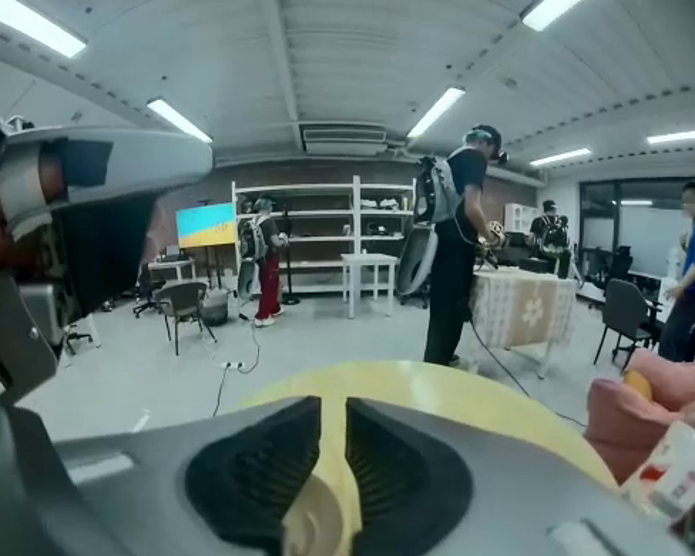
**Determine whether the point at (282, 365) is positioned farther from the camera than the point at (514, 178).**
No

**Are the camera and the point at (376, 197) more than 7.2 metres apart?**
No

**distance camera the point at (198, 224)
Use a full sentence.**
The depth of the point at (198, 224) is 3.8 metres.

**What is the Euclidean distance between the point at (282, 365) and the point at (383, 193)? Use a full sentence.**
As the crow flies, the point at (282, 365) to the point at (383, 193) is 3.5 metres.

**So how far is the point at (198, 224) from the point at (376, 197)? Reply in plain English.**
Straight-line distance, the point at (198, 224) to the point at (376, 197): 3.6 metres.

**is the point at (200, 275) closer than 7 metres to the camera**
Yes

